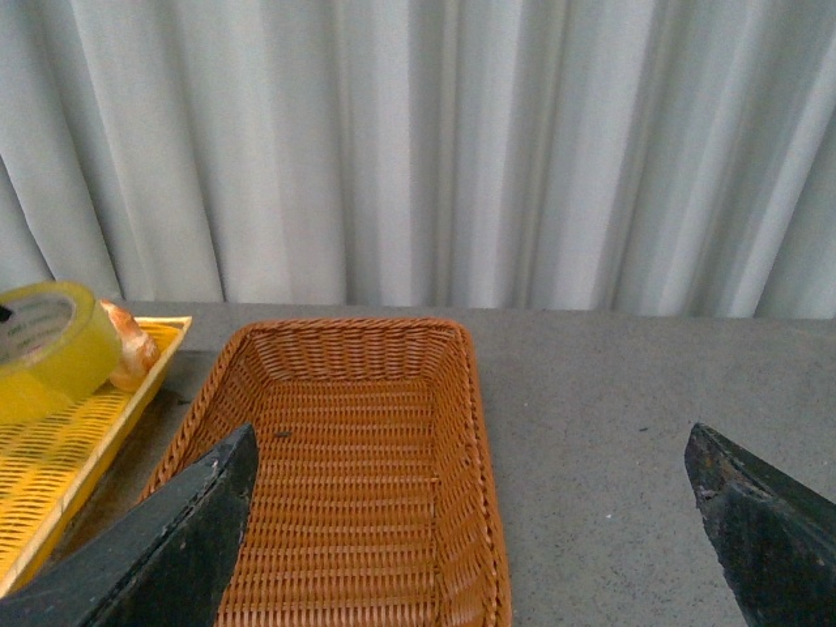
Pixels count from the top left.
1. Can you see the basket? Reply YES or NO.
YES
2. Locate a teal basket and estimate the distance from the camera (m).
not in frame
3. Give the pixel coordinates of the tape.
(52, 345)
